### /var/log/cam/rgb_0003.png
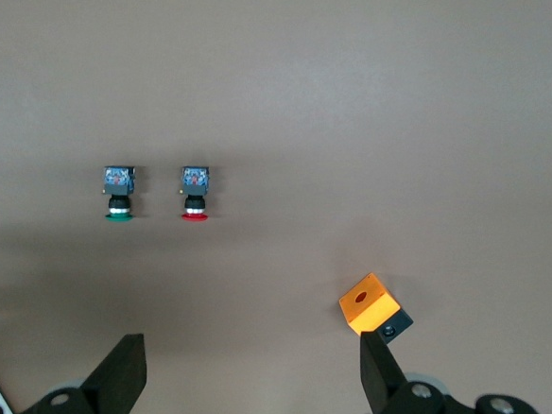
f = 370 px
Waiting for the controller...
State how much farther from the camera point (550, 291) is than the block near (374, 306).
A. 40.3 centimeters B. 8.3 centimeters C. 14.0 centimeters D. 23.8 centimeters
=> B
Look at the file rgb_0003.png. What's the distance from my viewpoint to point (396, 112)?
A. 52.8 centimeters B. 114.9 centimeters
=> A
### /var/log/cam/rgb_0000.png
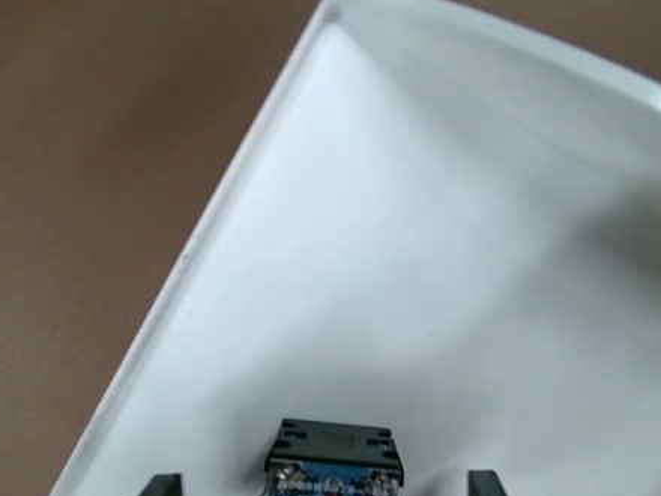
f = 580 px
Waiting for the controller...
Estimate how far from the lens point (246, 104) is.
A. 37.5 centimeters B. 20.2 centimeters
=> A
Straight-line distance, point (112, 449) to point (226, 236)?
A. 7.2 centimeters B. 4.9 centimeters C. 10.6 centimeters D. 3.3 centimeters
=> A
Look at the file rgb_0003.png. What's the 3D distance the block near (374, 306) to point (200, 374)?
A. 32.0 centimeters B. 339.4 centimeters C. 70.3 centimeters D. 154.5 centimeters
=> A
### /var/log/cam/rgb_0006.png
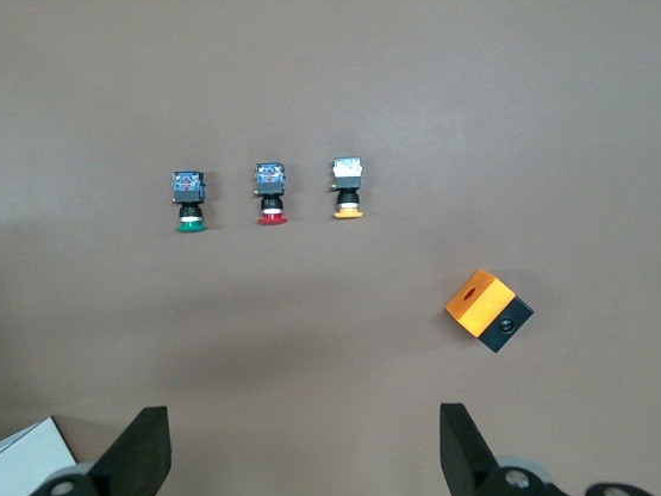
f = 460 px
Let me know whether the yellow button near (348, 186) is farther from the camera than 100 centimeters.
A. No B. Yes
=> A
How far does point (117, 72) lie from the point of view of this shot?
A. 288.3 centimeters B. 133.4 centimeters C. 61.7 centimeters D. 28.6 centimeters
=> C
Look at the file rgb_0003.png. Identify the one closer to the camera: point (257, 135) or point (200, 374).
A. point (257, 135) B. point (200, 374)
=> A
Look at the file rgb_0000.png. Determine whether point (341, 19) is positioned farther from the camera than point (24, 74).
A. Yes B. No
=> B
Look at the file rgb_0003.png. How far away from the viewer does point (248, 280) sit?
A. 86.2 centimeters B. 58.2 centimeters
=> B
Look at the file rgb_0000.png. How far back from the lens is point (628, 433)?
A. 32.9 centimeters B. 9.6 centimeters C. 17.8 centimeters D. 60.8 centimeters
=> C
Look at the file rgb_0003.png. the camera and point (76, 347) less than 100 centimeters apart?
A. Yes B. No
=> A
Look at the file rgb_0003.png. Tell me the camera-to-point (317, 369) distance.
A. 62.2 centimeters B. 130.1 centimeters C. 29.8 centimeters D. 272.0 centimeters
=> A
